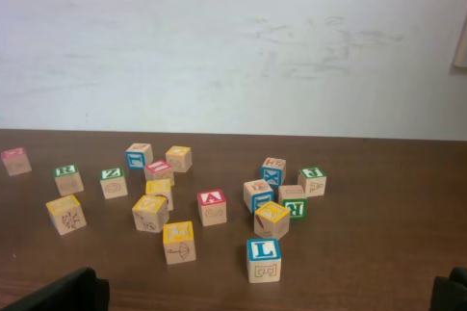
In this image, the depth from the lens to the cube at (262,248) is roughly 30.2 centimetres.
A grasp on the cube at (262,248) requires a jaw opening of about 3.1 centimetres.
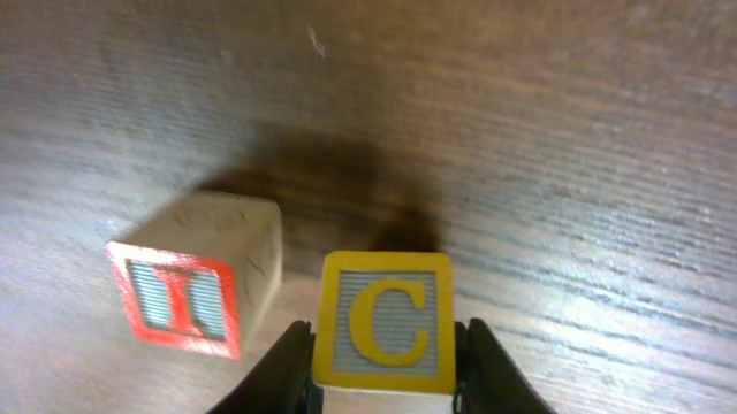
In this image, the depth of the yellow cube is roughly 8.0 centimetres.
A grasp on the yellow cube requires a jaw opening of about 2.9 centimetres.
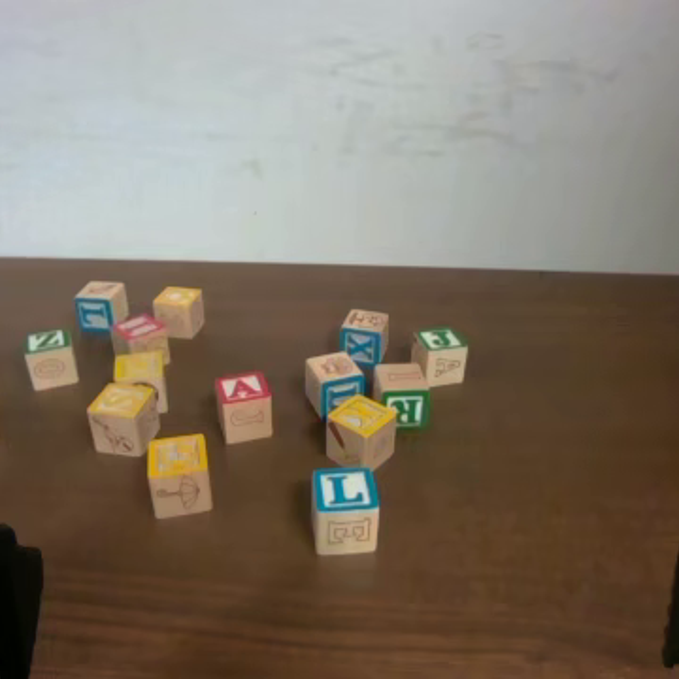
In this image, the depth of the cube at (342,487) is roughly 30.2 centimetres.
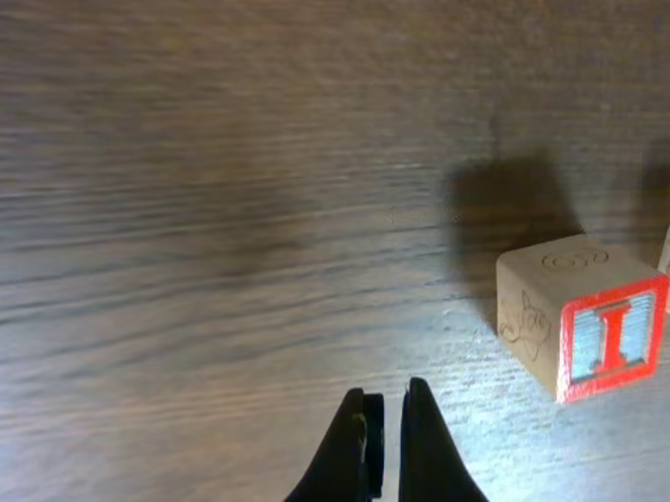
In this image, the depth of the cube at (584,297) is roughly 10.3 centimetres.
